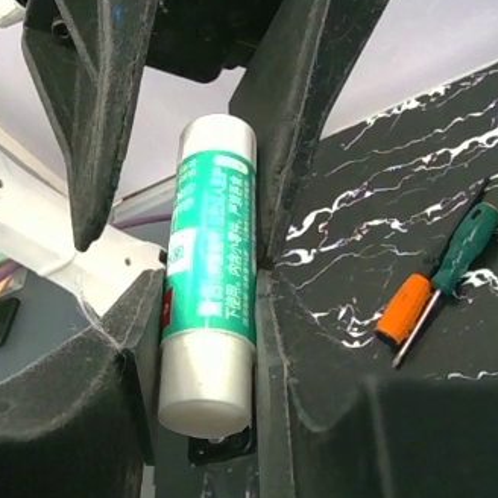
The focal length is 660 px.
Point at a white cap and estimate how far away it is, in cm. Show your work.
Position in the image: (205, 365)
Opposite edges: (203, 438), (209, 330)
Size in the image = sqrt((209 - 203)**2 + (438 - 330)**2) = 108 px
True size ~ 2.0 cm
Distance from the camera = focal length * true size / size in the image = 660 * 2.0 / 108 = 12.2 cm
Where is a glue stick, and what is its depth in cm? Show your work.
Position in the image: (205, 324)
Opposite edges: (167, 275), (254, 278)
Size in the image = sqrt((254 - 167)**2 + (278 - 275)**2) = 87 px
True size ~ 1.8 cm
Distance from the camera = focal length * true size / size in the image = 660 * 1.8 / 87 = 13.7 cm
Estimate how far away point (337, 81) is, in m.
0.161
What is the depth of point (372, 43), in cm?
73.5
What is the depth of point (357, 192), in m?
0.697
